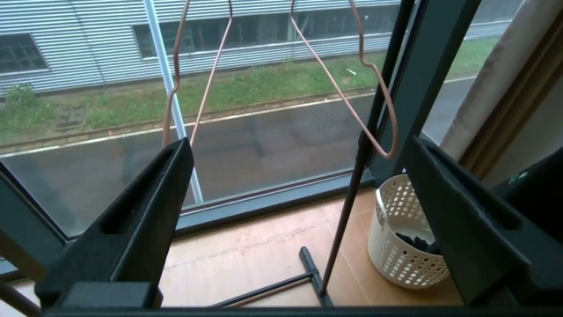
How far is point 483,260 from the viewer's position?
10.3 cm

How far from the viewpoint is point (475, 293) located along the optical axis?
11.0cm

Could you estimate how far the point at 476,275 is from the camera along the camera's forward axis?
4.30 inches

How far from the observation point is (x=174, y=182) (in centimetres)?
14.6

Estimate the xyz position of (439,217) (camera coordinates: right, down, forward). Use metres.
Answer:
(0.074, 0.027, 0.131)

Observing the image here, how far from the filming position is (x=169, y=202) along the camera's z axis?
137 mm

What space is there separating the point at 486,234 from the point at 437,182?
3.4 cm

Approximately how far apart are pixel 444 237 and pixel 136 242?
12.9cm

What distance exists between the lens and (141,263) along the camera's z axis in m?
0.109

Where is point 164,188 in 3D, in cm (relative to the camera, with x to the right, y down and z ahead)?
(-5.2, 1.4, 13.2)

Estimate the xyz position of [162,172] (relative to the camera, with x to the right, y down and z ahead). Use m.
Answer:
(-0.056, 0.006, 0.138)

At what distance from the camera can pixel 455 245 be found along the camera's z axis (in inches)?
4.72

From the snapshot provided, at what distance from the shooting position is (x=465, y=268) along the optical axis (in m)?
0.114

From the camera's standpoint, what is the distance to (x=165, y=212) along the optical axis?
13.2 cm
